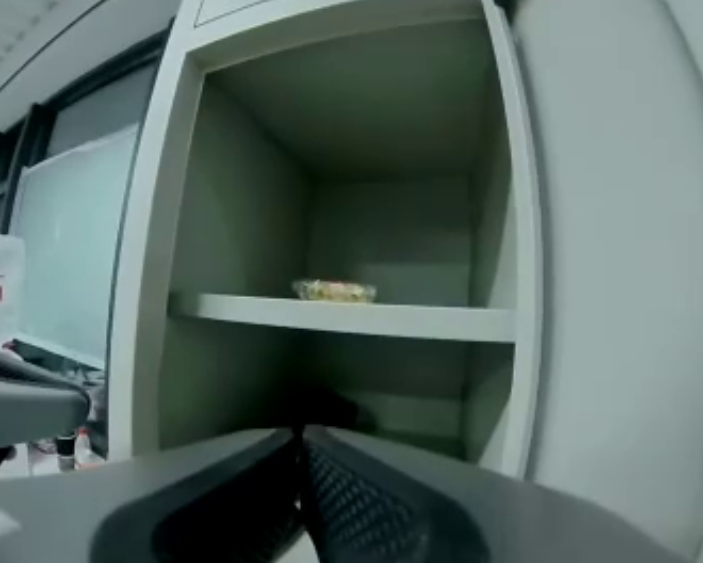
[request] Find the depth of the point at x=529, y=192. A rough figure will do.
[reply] around 15 cm
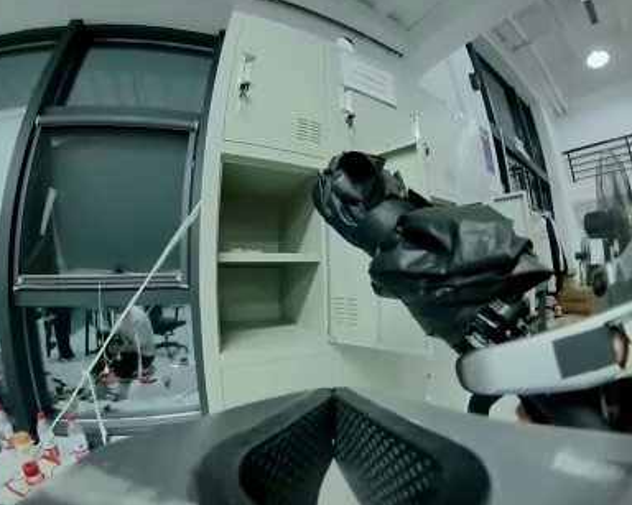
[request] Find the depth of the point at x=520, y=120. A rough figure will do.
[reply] around 295 cm
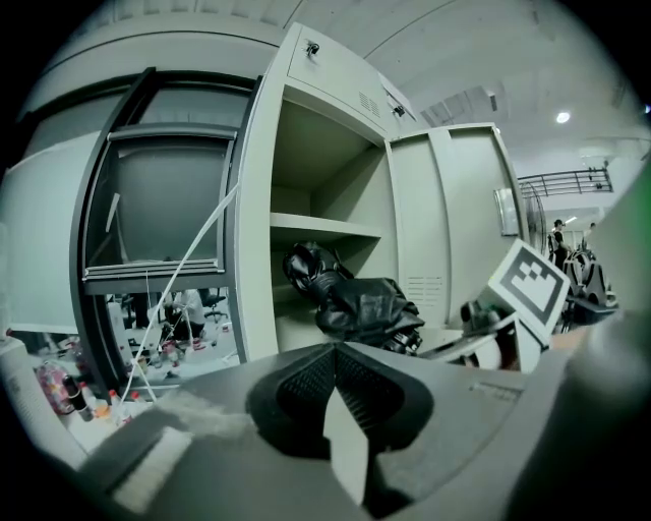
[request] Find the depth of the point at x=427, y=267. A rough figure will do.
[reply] around 26 cm
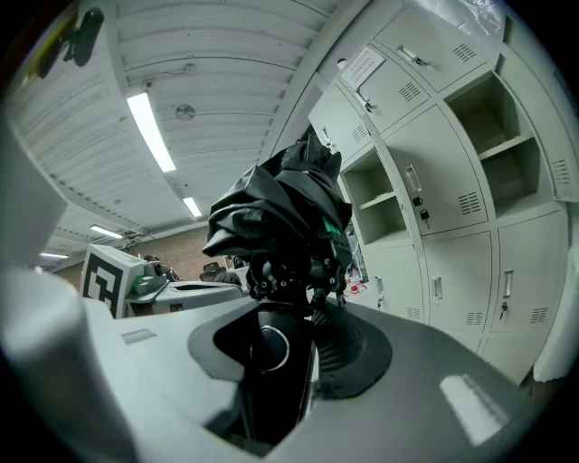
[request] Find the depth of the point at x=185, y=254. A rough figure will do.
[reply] around 318 cm
